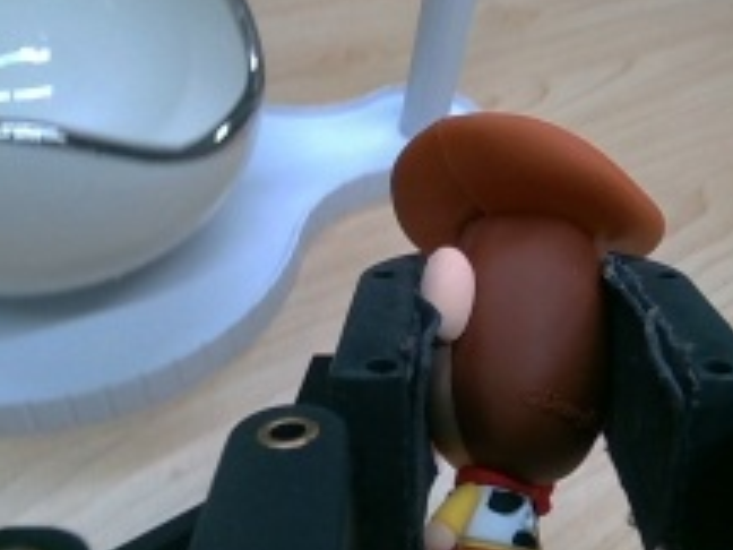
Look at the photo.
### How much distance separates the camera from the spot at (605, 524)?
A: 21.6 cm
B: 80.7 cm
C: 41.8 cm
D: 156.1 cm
A

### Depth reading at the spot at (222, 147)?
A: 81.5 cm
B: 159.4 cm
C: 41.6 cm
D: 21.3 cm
D

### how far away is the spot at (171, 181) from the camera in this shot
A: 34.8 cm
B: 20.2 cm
B

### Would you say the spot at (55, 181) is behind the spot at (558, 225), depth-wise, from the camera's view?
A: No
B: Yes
B

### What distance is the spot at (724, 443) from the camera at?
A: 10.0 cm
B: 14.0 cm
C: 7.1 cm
C

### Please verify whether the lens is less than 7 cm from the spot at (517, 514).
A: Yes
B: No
B

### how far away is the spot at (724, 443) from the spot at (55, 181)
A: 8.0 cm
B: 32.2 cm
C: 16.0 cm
C

